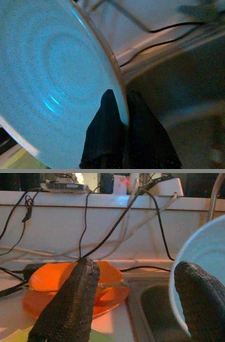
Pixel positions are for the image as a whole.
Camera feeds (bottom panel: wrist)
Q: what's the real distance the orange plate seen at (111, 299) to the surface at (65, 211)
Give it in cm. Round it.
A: 30 centimetres
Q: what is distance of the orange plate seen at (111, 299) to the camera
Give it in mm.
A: 379 millimetres
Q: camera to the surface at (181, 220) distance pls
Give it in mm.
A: 549 millimetres
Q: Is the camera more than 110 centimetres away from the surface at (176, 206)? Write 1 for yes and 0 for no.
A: 0
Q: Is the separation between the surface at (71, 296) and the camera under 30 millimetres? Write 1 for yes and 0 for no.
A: 0
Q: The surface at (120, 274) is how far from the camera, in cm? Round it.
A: 40 centimetres
